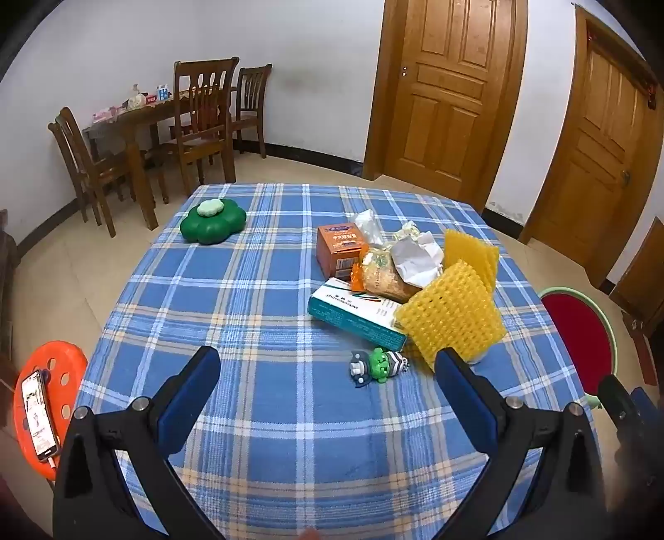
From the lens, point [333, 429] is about 17 cm away.
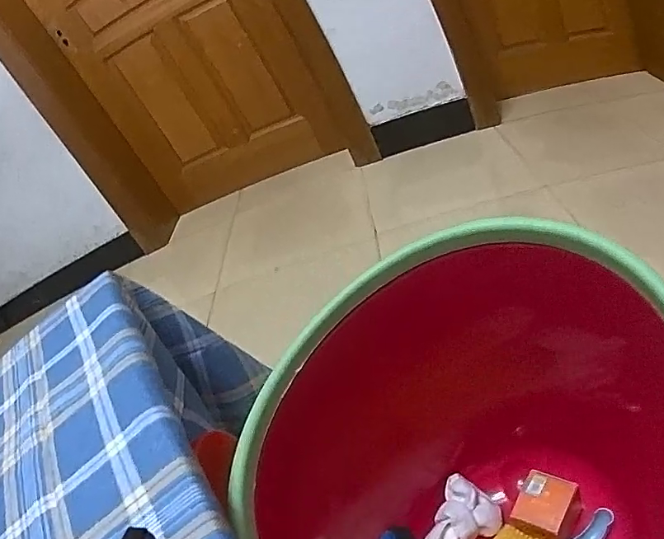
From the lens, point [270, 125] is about 192 cm away.
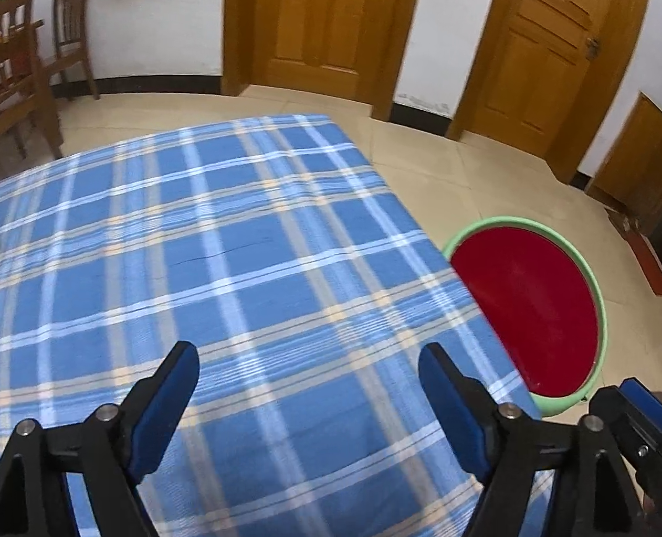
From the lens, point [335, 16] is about 140 cm away.
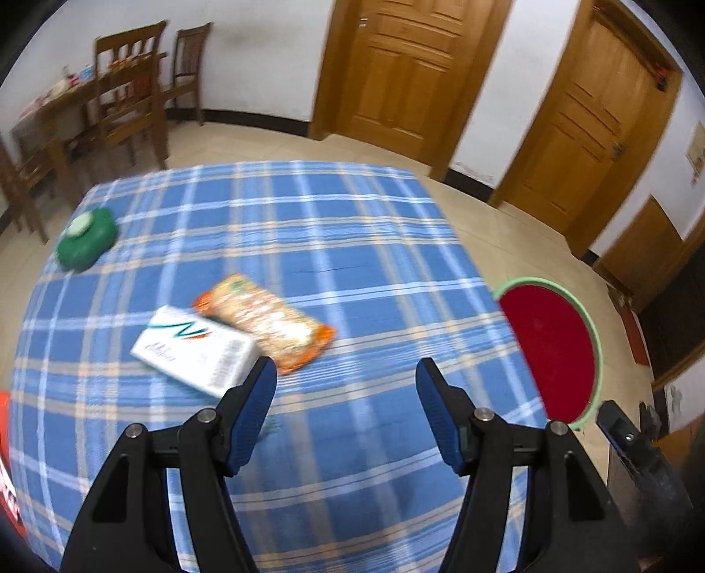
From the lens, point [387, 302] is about 25 cm away.
